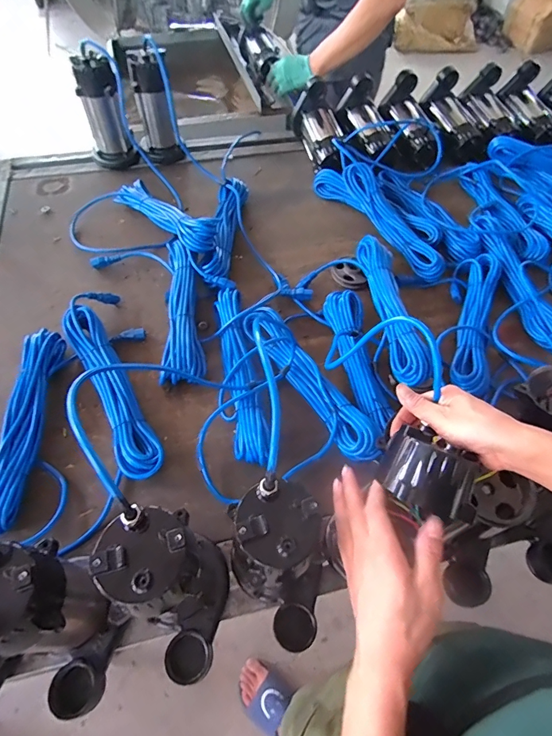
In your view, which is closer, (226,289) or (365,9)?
(226,289)

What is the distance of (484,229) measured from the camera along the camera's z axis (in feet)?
3.067

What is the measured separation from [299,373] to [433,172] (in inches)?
31.22

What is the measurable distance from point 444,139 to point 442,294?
566 mm

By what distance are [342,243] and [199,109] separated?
1.107m

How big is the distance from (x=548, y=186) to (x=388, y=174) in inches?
16.03

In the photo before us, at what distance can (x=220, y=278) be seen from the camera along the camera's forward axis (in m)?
0.817

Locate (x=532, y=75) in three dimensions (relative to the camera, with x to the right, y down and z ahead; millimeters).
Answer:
(761, -867, 1207)

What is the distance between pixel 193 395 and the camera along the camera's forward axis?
2.429ft

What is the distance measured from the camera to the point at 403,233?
0.923 m

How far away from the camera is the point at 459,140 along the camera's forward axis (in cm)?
114.6

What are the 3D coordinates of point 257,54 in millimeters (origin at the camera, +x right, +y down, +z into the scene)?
(-63, -1089, 1417)

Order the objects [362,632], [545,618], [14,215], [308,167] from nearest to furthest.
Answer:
[362,632] → [14,215] → [308,167] → [545,618]

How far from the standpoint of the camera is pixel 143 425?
26.32 inches

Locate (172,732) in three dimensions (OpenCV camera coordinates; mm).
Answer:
(-279, 982, 1096)

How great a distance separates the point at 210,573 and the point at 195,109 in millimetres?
1709

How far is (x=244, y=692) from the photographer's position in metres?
1.119

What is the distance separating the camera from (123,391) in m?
0.699

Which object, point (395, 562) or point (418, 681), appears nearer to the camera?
point (395, 562)

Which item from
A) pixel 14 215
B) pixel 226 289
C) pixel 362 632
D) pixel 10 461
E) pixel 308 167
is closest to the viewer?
pixel 362 632

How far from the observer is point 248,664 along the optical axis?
3.790ft

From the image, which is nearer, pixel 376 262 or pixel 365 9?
pixel 376 262

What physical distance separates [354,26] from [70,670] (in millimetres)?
1510
